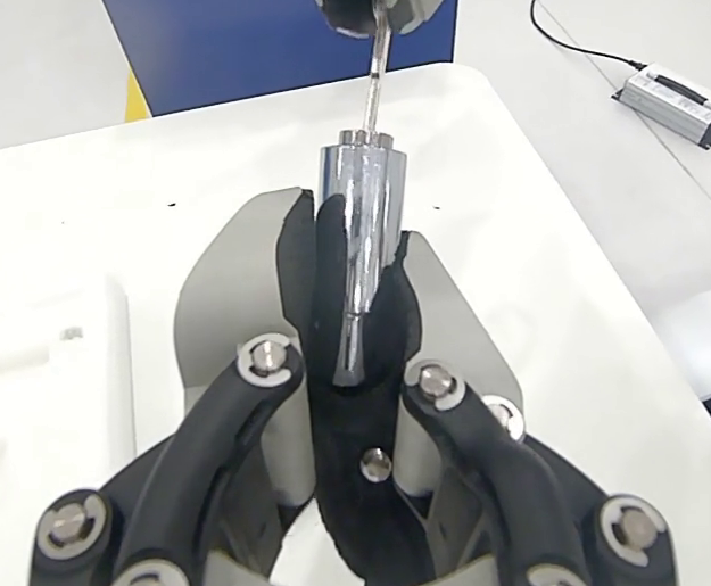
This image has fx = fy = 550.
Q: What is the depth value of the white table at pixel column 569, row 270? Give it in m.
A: 0.456 m
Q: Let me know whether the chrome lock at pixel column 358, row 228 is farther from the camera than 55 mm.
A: yes
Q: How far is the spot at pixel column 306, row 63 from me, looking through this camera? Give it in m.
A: 0.645 m
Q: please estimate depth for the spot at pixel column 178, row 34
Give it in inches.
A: 23.6 in
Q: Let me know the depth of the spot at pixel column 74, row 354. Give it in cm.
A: 40.2 cm
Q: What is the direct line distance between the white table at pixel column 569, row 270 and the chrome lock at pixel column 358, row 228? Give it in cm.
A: 39.0 cm
